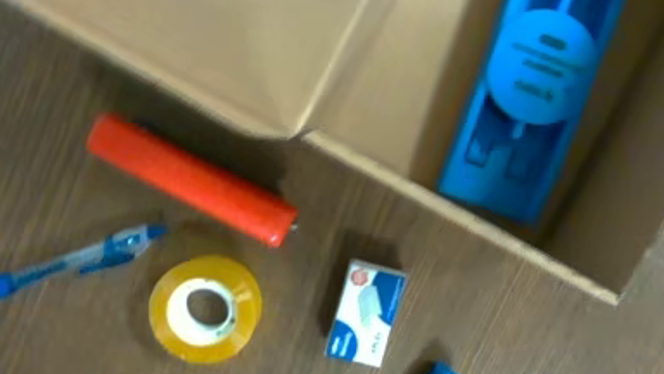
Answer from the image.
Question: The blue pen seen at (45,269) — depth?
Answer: 30.5 cm

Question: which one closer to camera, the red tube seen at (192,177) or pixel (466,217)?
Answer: pixel (466,217)

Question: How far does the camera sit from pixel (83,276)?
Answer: 31.1 cm

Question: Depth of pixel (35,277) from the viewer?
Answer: 30.6 cm

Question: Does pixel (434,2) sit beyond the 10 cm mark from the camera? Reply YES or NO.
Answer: YES

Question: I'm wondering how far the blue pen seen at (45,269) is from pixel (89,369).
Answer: 6.1 cm

